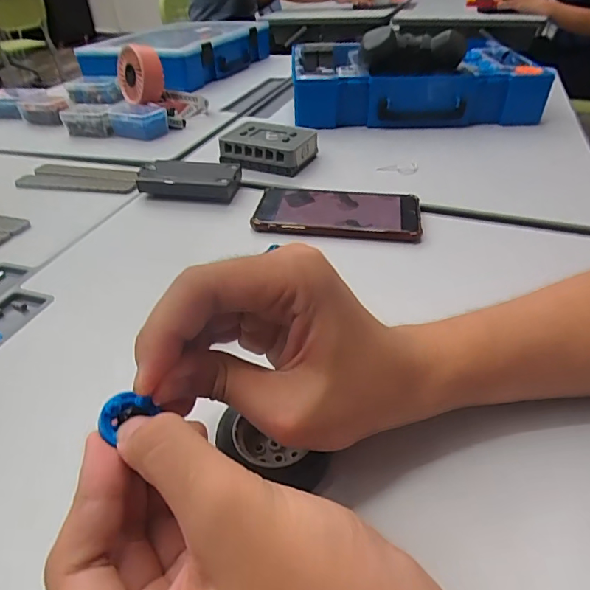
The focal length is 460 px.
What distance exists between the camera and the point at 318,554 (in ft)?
0.435

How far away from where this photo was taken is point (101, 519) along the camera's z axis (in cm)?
15.7

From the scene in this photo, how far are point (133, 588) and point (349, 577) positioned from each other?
8.3cm

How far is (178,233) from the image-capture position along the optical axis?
0.437 m

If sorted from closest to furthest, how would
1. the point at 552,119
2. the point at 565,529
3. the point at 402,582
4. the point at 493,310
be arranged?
the point at 402,582
the point at 565,529
the point at 493,310
the point at 552,119

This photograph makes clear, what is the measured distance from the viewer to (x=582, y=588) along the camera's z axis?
205 mm

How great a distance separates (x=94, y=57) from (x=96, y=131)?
0.312m

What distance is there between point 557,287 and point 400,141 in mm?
423

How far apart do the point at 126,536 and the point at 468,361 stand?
17.2 centimetres

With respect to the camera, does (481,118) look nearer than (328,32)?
Yes

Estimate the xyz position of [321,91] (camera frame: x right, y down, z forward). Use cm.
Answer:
(3.7, -28.1, 62.7)

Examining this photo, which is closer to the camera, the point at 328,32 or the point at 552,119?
the point at 552,119

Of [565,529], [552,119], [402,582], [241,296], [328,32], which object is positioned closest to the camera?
[402,582]

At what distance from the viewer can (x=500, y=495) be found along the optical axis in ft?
0.773

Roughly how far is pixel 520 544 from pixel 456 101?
0.574 m

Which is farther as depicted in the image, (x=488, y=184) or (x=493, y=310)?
(x=488, y=184)

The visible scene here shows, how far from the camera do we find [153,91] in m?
0.688

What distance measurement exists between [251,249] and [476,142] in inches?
15.95

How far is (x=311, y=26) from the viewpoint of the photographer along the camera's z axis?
1.647 meters

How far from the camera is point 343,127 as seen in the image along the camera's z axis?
0.656 meters

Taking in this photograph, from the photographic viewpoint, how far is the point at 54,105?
72.6cm

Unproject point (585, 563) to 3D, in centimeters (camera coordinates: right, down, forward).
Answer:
(13.6, 12.5, 21.2)

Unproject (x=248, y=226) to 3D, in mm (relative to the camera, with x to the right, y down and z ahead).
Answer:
(-44, -66, 437)
